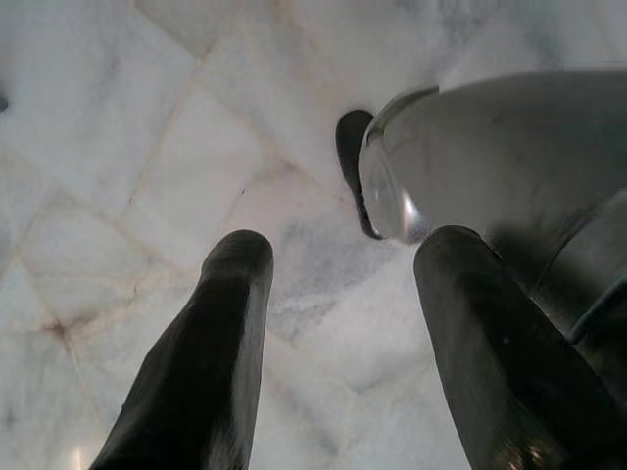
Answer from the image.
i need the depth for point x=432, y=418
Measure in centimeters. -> The depth is 68.9 cm.
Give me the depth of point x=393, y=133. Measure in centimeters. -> Depth: 22.7 cm.
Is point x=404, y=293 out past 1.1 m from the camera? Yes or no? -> no
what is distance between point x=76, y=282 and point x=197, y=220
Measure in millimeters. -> It comes to 234 mm.
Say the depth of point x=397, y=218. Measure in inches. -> 9.2 in or so.
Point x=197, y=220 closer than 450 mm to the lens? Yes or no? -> no
